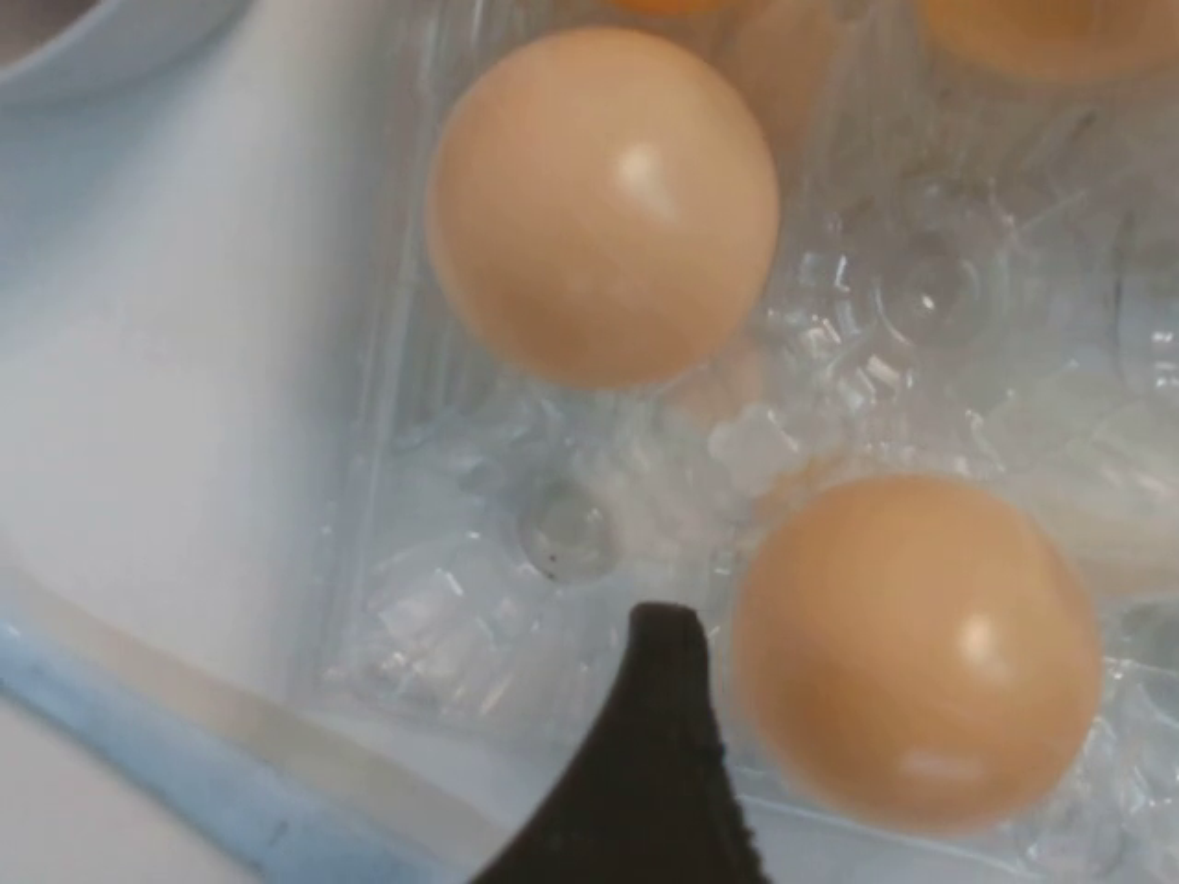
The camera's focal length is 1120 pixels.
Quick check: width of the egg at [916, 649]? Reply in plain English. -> Side to side, the width of the egg at [916, 649] is about 4.5 cm.
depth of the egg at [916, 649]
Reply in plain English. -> From where the picture was taken, the egg at [916, 649] is about 13.0 cm away.
